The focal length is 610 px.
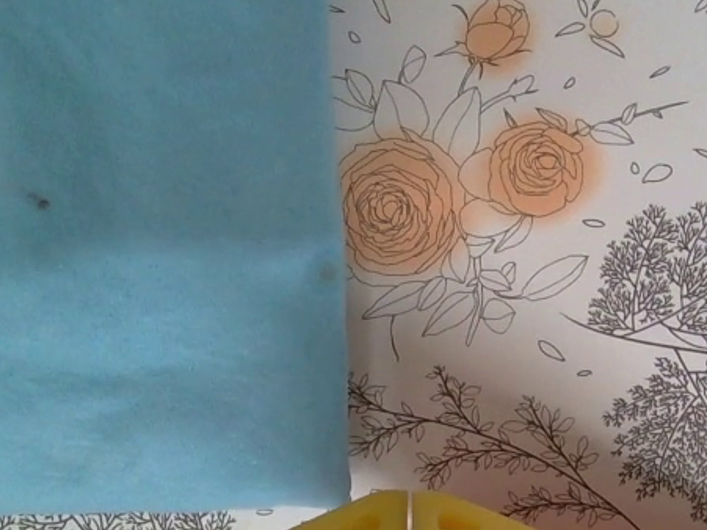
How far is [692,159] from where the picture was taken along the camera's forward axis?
0.538ft

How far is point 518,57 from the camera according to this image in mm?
169

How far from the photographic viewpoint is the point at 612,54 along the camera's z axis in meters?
0.166

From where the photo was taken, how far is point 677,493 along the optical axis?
16.3cm

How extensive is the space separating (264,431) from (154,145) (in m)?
0.075

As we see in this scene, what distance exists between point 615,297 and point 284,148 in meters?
0.098

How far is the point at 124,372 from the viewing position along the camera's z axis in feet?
0.498

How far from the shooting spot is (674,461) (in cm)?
16.3

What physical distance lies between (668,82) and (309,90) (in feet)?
0.325

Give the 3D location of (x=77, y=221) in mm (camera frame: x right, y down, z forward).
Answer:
(-66, -10, 151)

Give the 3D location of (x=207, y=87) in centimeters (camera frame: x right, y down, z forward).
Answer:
(-3.5, -4.3, 15.2)

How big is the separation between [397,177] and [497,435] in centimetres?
7.7

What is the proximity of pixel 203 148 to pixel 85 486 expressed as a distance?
0.089 meters

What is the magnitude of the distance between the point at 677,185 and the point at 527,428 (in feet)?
0.261

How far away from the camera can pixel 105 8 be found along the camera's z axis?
0.498 ft

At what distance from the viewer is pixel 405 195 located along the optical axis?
0.171m

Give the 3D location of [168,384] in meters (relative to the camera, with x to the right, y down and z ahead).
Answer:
(-0.045, 0.030, 0.152)

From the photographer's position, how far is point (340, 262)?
0.497ft
